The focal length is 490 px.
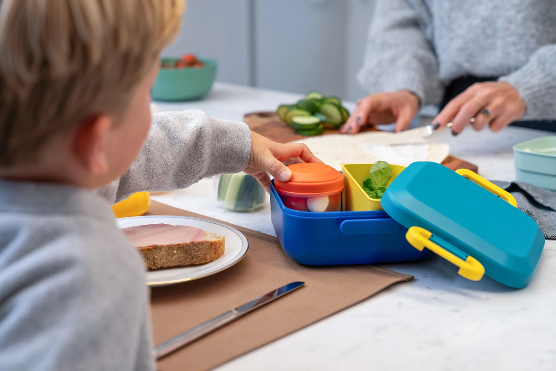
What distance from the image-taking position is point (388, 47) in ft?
5.90

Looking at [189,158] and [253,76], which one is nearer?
[189,158]

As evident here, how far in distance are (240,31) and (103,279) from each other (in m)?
3.48

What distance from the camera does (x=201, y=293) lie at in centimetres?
61

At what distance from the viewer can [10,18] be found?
0.33 metres

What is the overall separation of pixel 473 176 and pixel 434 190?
171 millimetres

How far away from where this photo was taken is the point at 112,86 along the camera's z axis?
376mm

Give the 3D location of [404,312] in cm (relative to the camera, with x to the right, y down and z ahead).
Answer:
(16, 16, 60)

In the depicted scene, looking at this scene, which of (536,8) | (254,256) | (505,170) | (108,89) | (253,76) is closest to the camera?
(108,89)

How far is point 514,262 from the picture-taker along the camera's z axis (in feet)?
2.02

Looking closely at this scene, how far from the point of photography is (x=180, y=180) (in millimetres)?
803

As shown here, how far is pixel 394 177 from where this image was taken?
793mm

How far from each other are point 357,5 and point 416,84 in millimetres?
2351

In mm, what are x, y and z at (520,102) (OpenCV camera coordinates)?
(692, -235, 1388)

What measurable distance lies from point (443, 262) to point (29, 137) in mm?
582

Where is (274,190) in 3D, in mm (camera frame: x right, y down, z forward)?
(-5, 8, 754)

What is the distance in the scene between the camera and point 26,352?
1.25 feet

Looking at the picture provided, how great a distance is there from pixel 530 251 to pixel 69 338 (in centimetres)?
56

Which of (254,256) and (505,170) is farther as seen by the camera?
(505,170)

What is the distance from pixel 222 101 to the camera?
2020mm

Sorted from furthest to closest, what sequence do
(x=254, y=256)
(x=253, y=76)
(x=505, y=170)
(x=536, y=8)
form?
1. (x=253, y=76)
2. (x=536, y=8)
3. (x=505, y=170)
4. (x=254, y=256)

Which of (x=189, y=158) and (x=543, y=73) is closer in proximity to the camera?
(x=189, y=158)

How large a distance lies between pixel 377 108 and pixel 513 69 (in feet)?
1.55
